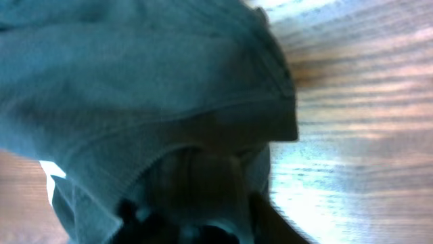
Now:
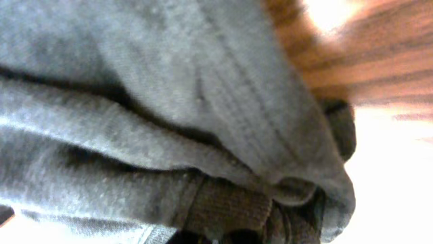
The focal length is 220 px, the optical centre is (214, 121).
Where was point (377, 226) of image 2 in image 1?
out of view
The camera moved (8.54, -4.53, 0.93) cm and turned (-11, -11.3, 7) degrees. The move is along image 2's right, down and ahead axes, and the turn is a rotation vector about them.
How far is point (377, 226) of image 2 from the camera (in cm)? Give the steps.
Match in image 1: out of view, so can't triangulate
Depth ≈ 9.0 cm
